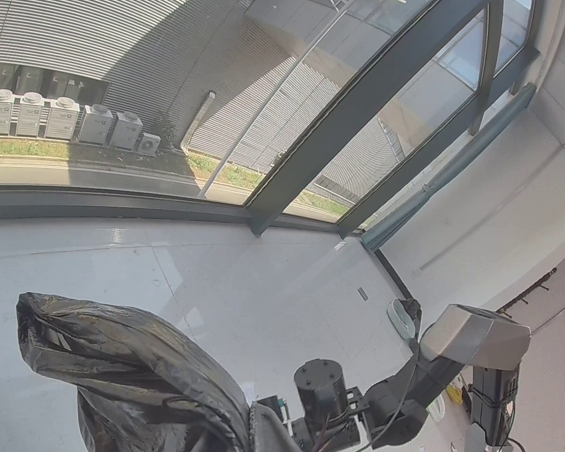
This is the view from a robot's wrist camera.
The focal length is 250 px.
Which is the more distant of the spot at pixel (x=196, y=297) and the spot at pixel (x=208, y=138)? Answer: the spot at pixel (x=208, y=138)
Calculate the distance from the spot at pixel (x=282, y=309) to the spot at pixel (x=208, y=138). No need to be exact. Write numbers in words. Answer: seven hundred eighty-seven millimetres
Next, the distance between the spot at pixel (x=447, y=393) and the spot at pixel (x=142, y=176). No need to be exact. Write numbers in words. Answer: three thousand six hundred twenty millimetres
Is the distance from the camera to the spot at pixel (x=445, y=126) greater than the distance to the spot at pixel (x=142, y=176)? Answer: yes
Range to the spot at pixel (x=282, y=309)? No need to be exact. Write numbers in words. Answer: one thousand eighty-eight millimetres
